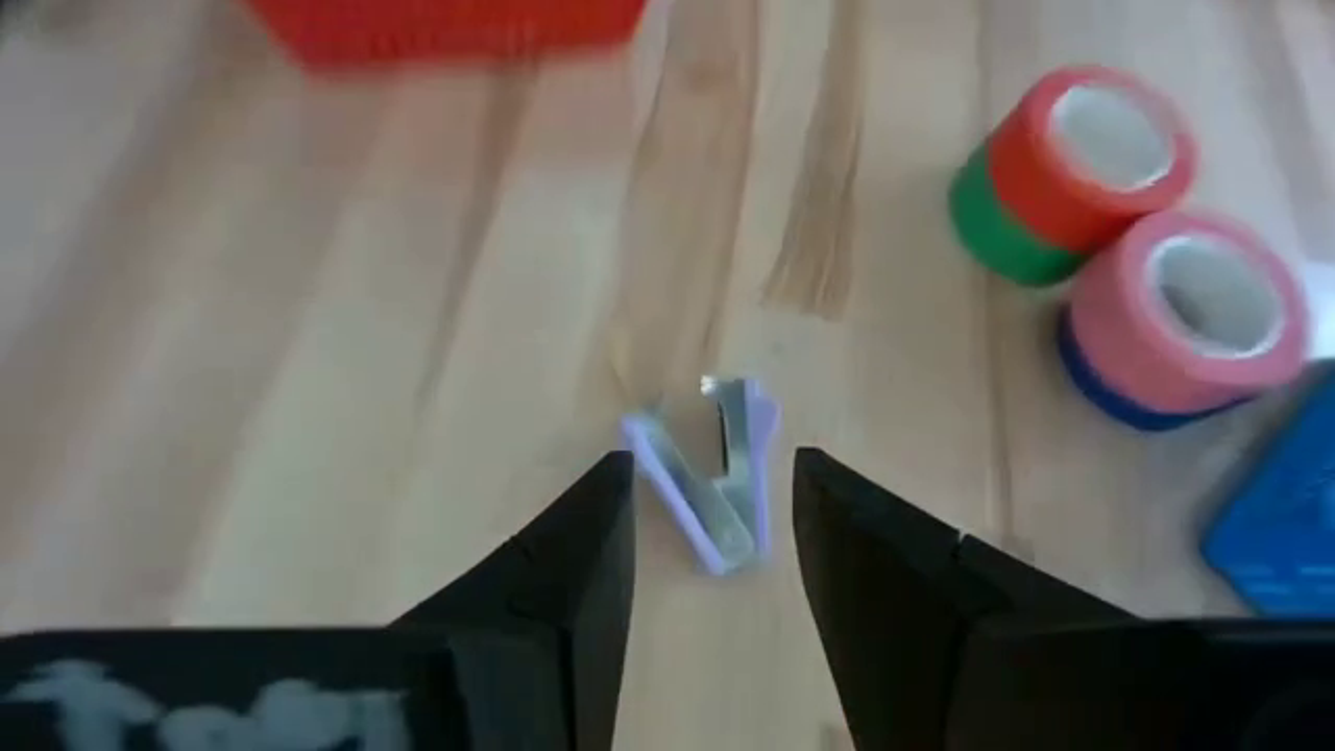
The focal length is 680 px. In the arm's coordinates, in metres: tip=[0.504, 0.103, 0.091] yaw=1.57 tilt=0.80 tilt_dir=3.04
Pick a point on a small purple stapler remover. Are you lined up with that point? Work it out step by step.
Small purple stapler remover: at (710, 485)
Where the gripper would land if it went straight down: (670, 580)
Offset right in the picture ~ 0.010 m
Offset up in the picture ~ 0.025 m
Picture right, in the arm's axes = (cos(yaw), sin(yaw)) = (cos(1.57), sin(1.57)) = (0.001, 1.000)
Picture up, in the arm's axes = (-sin(yaw), cos(yaw)) = (-1.000, 0.001)
Move = offset right * picture right + offset up * picture up = 0.010 * (0.001, 1.000) + 0.025 * (-1.000, 0.001) = (-0.025, 0.010) m
New position = tip + move = (0.504, 0.103) + (-0.025, 0.010) = (0.479, 0.113) m
Length of the move = sqrt((-0.025)**2 + 0.010**2) = 0.027 m
Lined up (within 0.02 m)? 0.027 >= 0.02, so no
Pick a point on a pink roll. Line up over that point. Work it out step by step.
Pink roll: at (1190, 313)
Where the gripper would land if it went straight down: (670, 580)
Offset right in the picture ~ 0.157 m
Offset up in the picture ~ 0.075 m
Picture right, in the arm's axes = (cos(yaw), sin(yaw)) = (cos(1.57), sin(1.57)) = (0.001, 1.000)
Picture up, in the arm's axes = (-sin(yaw), cos(yaw)) = (-1.000, 0.001)
Move = offset right * picture right + offset up * picture up = 0.157 * (0.001, 1.000) + 0.075 * (-1.000, 0.001) = (-0.075, 0.157) m
New position = tip + move = (0.504, 0.103) + (-0.075, 0.157) = (0.429, 0.260) m
Length of the move = sqrt((-0.075)**2 + 0.157**2) = 0.174 m
Lined up to begin with (within 0.02 m)? 0.174 >= 0.02, so no
